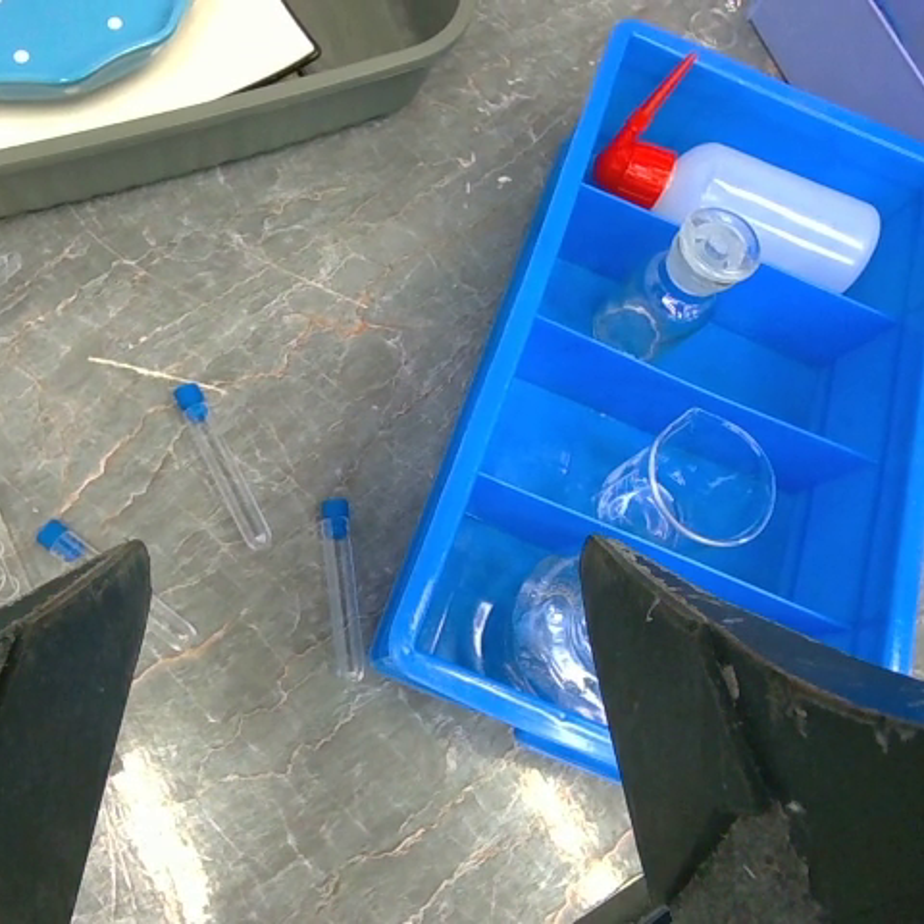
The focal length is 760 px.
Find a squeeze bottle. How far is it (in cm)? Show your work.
Pixel: (817, 231)
Edge pixels: (635, 110), (843, 287)
Apparent span = sqrt((843 - 635)**2 + (287 - 110)**2) = 273 px
Actual span ~ 14.6 cm
Distance = focal length * actual span / apparent span = 760 * 14.6 / 273 = 40.6 cm
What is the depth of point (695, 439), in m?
0.39
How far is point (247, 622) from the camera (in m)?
0.35
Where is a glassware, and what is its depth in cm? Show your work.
Pixel: (667, 303)
Edge pixels: (650, 260), (709, 316)
Apparent span = sqrt((709 - 650)**2 + (316 - 260)**2) = 81 px
Actual span ~ 3.8 cm
Distance = focal length * actual span / apparent span = 760 * 3.8 / 81 = 35.7 cm
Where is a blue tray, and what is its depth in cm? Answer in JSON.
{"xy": [830, 376], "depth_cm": 41.3}
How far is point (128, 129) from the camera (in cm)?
34.7
